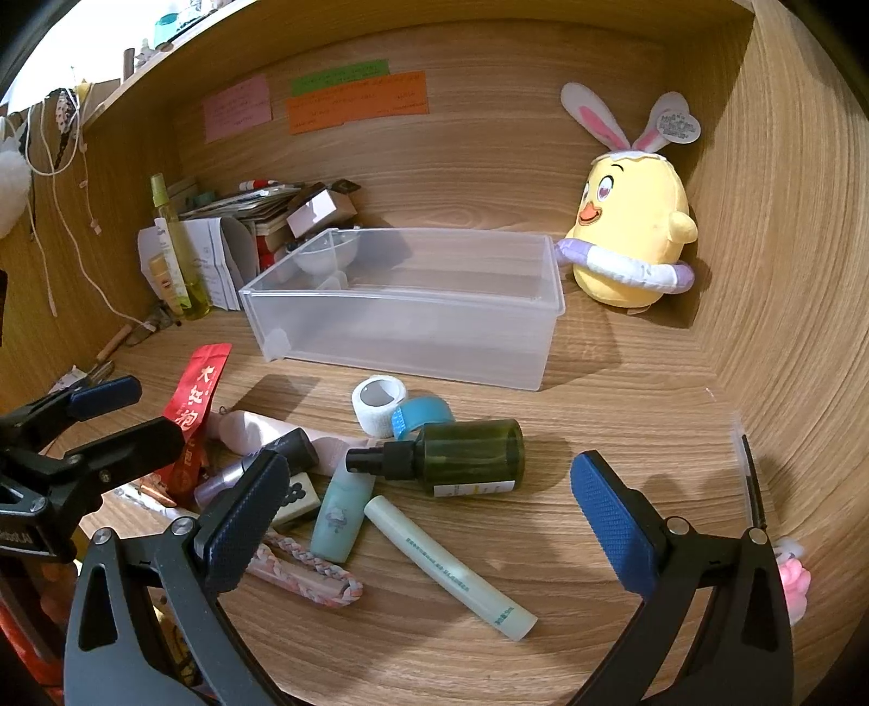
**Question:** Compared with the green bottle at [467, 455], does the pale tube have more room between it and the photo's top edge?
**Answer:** Yes

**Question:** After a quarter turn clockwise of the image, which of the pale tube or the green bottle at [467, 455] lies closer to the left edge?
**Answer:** The pale tube

